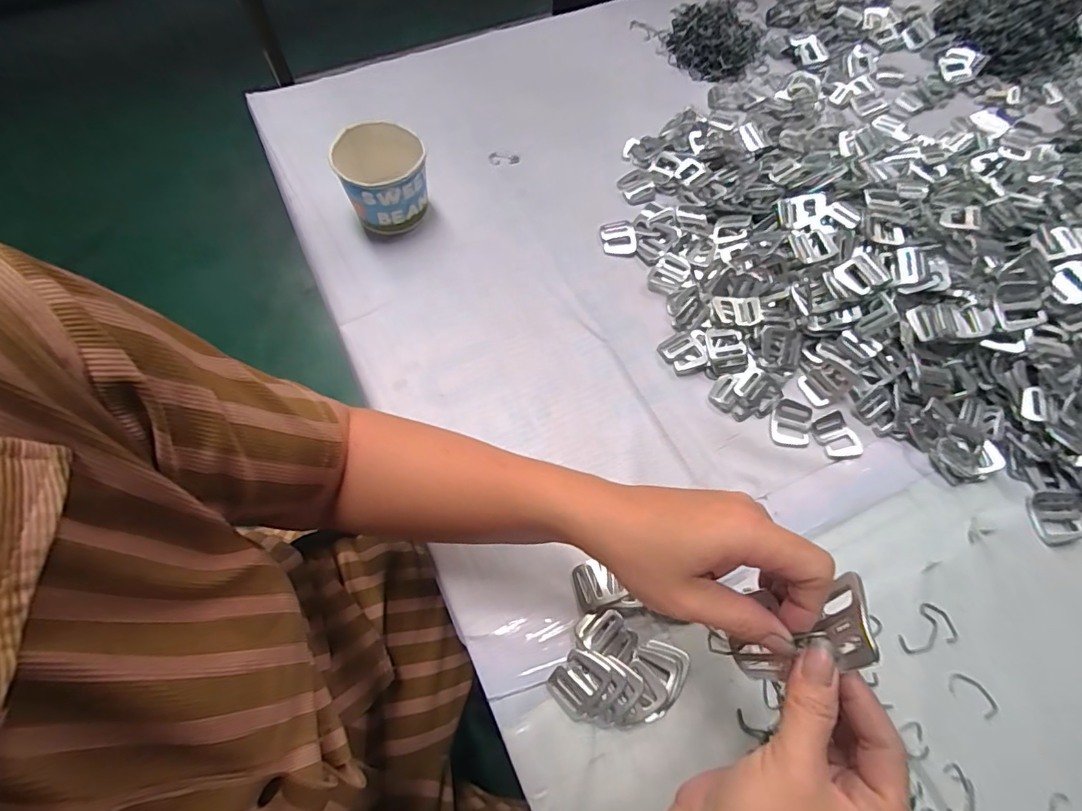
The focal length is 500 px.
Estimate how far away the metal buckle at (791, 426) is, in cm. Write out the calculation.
Opposite edges: (790, 399), (790, 447)
Real size ~ 4.5 cm
Apparent size = 447 - 399 = 48 px
Depth = focal length * real size / apparent size = 500 * 4.5 / 48 = 46.9 cm
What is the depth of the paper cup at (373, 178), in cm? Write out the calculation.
Opposite edges: (379, 121), (379, 235)
Real size ~ 12.4 cm
Apparent size = 235 - 121 = 114 px
Depth = focal length * real size / apparent size = 500 * 12.4 / 114 = 54.4 cm
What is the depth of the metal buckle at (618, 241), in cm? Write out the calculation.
Opposite edges: (599, 238), (637, 238)
Real size ~ 4.2 cm
Apparent size = 637 - 599 = 38 px
Depth = focal length * real size / apparent size = 500 * 4.2 / 38 = 55.3 cm
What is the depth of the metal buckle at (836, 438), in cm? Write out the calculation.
Opposite edges: (822, 416), (852, 459)
Real size ~ 5.0 cm
Apparent size = sqrt((852 - 822)**2 + (459 - 416)**2) = 52 px
Depth = focal length * real size / apparent size = 500 * 5.0 / 52 = 48.1 cm
